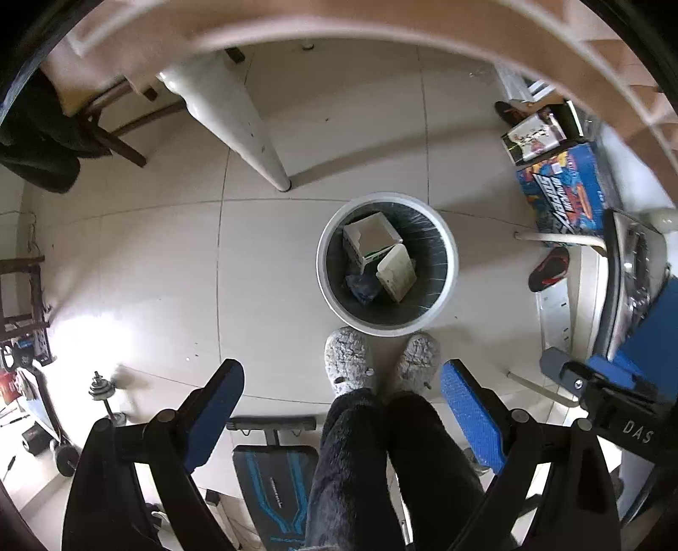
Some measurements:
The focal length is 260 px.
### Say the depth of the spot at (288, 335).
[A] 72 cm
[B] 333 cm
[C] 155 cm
[A] 72 cm

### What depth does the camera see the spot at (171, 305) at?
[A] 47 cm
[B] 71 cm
[B] 71 cm

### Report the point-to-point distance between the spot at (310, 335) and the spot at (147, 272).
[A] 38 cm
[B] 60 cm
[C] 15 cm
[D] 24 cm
[B] 60 cm

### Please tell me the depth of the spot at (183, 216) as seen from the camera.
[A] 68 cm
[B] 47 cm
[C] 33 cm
[A] 68 cm

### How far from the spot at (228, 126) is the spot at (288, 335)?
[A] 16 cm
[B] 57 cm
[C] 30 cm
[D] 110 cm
[B] 57 cm

